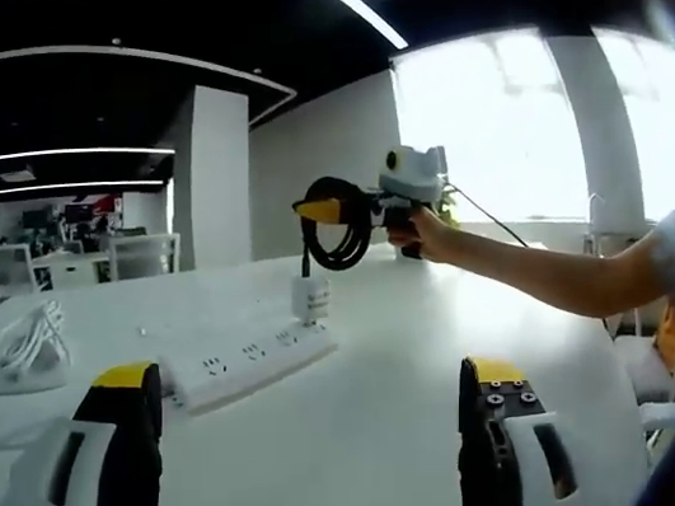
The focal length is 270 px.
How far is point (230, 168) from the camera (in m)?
2.78
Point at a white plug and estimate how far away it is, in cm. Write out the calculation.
Pixel: (312, 290)
Endpoints: (311, 276), (311, 323)
Size in the image = 323 - 276 = 47 px
Real size ≈ 5.5 cm
Distance = focal length · real size / size in the image = 270 · 5.5 / 47 = 31.6 cm
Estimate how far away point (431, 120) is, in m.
2.06
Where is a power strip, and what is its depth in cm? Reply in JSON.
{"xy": [219, 378], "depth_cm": 20.7}
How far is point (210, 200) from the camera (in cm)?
264.5
